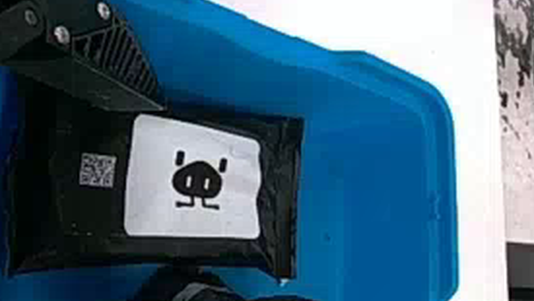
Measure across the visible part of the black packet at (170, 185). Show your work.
Real span ≈ 13.2 cm
Edge pixels: (8, 176), (295, 192)
Span in the image = √((295 − 8)² + (192 − 176)²) = 287 px
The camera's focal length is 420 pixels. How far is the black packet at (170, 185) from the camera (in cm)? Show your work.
Depth = focal length × real span ÷ span in the image = 420 × 13.2 ÷ 287 = 19.3 cm
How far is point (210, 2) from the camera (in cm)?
17.5
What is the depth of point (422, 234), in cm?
24.0
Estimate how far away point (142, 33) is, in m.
0.174
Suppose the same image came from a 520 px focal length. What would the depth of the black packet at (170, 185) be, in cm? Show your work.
Depth = focal length × real span ÷ span in the image = 520 × 13.2 ÷ 287 = 23.9 cm
